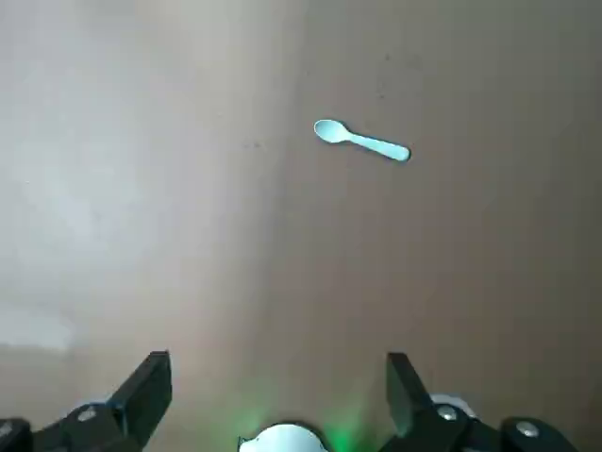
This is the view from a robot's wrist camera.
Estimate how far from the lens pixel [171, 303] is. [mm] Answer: 654 mm.
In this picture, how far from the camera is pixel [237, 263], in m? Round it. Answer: 0.63 m.
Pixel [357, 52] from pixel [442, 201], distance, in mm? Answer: 273 mm.
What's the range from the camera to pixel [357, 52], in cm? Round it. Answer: 56 cm.
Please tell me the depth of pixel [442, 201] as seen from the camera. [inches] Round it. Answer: 24 in.
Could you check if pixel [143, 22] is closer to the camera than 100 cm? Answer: Yes.
